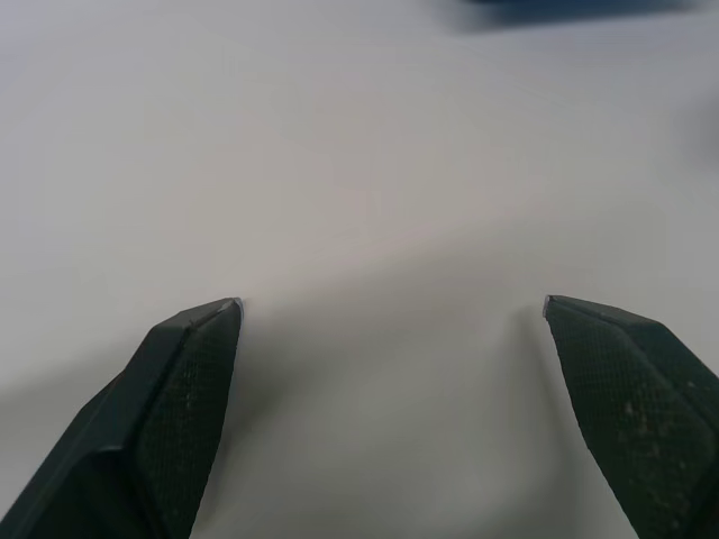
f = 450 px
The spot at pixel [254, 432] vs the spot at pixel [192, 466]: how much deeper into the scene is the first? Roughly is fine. 2 centimetres.
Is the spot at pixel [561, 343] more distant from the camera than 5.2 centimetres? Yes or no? Yes.
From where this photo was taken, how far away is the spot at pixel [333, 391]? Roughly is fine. 10 centimetres.
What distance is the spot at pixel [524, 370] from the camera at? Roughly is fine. 11 centimetres.
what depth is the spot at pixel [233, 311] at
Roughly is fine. 9 centimetres.
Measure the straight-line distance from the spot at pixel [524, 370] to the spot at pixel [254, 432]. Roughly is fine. 6 centimetres.
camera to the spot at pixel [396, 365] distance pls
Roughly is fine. 11 centimetres.
